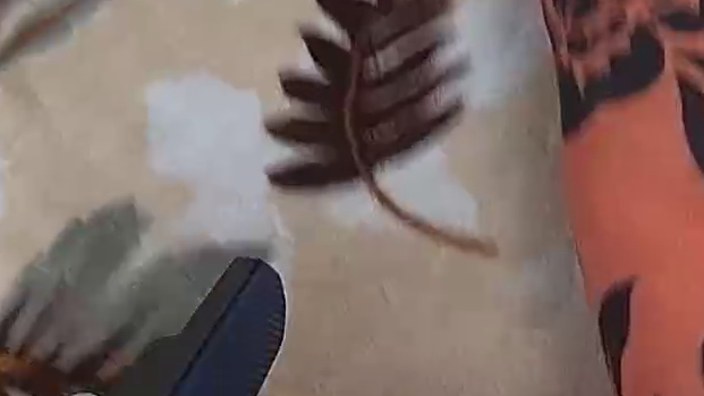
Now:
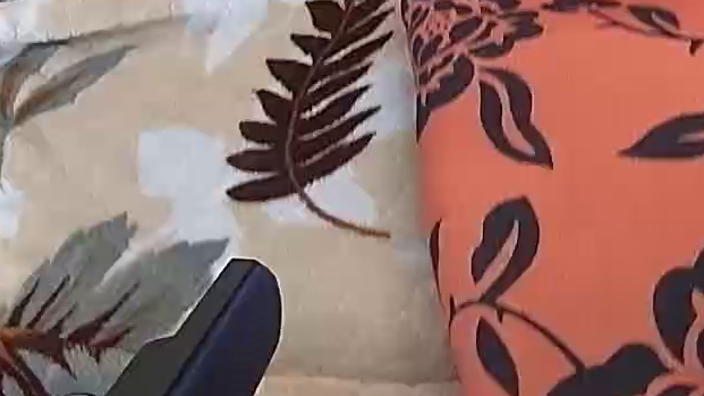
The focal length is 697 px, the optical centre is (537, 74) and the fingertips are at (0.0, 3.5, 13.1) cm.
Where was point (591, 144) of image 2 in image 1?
out of view
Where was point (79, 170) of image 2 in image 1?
[75, 134]
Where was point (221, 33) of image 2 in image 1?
out of view
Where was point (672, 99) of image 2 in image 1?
out of view
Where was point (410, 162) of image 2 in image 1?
[526, 149]
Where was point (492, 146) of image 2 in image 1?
out of view
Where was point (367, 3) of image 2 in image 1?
out of view
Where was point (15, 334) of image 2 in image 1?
[3, 365]
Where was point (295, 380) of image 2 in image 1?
out of view
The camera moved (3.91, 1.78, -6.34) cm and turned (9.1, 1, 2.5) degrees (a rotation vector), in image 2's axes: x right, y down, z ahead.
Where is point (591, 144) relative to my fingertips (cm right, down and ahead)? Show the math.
In image 1: out of view, so can't triangulate
Depth ≈ 17.5 cm
Right of the camera = (x - centre x) × depth / focal length = (591 - 537) × 17.5 / 697 = 1.4 cm
Down from the camera = (y - centre y) × depth / focal length = (144 - 74) × 17.5 / 697 = 1.8 cm
Offset = (right, down, depth) - fingertips = (1.4, 1.8, 17.5) - (0.0, 3.5, 13.1) = (1.4, -1.7, 4.4) cm
Is that point where the fingertips would close? no
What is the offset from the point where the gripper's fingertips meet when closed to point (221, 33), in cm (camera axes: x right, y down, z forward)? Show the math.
In image 1: out of view, so can't triangulate
Depth ≈ 31.9 cm
Right of the camera ≈ -15.6 cm
Down from the camera ≈ -2.0 cm
Offset = (right, down, depth) - fingertips = (-15.6, -2.0, 31.9) - (0.0, 3.5, 13.1) = (-15.6, -5.5, 18.8) cm
Is that point where the fingertips would close? no
